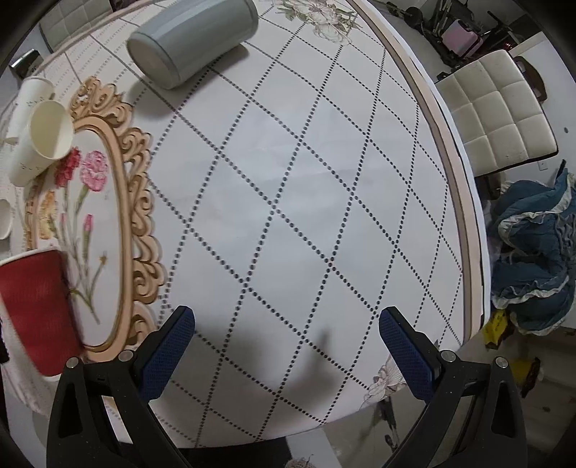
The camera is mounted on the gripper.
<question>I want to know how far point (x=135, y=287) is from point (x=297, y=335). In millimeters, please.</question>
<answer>About 138 millimeters.</answer>
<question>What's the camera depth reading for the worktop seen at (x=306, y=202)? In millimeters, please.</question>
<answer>About 171 millimeters.</answer>
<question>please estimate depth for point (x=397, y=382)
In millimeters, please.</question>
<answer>About 182 millimeters.</answer>
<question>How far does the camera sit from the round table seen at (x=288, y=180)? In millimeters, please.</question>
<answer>About 169 millimeters.</answer>
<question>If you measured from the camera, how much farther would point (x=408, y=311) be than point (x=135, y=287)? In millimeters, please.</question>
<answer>About 38 millimeters.</answer>
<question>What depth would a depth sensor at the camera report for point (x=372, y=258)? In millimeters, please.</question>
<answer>About 179 millimeters.</answer>
